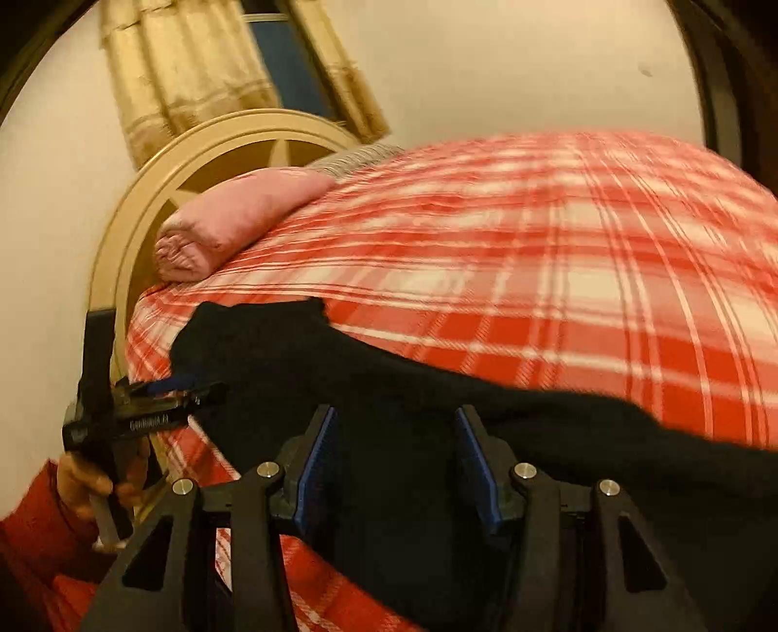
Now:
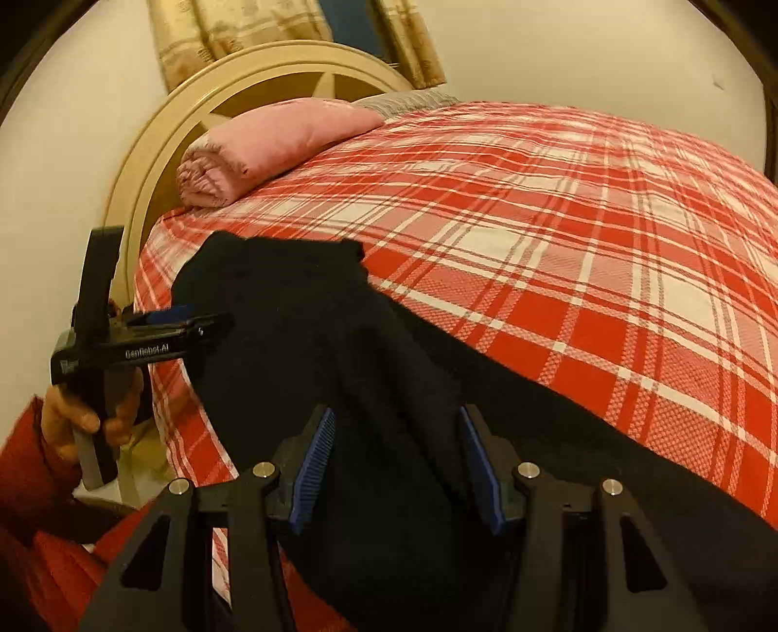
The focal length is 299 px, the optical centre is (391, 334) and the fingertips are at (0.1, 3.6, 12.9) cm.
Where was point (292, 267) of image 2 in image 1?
[272, 325]
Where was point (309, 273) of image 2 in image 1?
[286, 328]
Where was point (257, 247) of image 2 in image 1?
[239, 312]
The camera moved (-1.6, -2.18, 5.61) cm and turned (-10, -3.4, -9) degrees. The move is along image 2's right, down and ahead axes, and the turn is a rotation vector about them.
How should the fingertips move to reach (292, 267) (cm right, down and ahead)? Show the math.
In image 1: (272, 325)
Lens distortion: too large to triangulate
Estimated depth ≈ 23.2 cm
Right of the camera ≈ -8.1 cm
Down from the camera ≈ -5.5 cm
Offset = (right, down, depth) − fingertips = (-8.1, -5.5, 23.2) − (0.1, 3.6, 12.9) = (-8.2, -9.1, 10.3) cm
Would the fingertips close on that exact spot? no
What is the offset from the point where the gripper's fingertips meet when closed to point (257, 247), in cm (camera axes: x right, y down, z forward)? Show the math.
In image 1: (239, 312)
Lens distortion: too large to triangulate
Estimated depth ≈ 27.6 cm
Right of the camera ≈ -13.7 cm
Down from the camera ≈ -9.0 cm
Offset = (right, down, depth) − fingertips = (-13.7, -9.0, 27.6) − (0.1, 3.6, 12.9) = (-13.8, -12.6, 14.7) cm
Would the fingertips close on that exact spot? no
